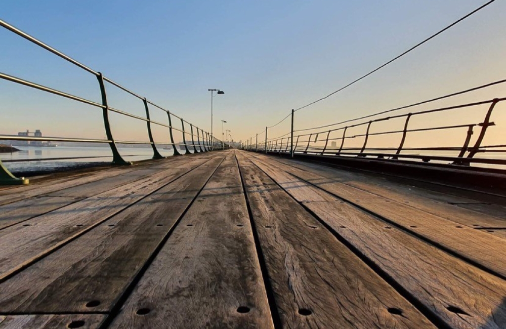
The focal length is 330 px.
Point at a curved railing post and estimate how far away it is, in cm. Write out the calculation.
Position in the image: (108, 125)
Edge pixels: (98, 72), (119, 164)
Apparent size = √((119 - 98)² + (164 - 72)²) = 94 px
True size ≈ 119.3 cm
Distance from the camera = focal length × true size / apparent size = 330 × 119.3 / 94 = 418.8 cm
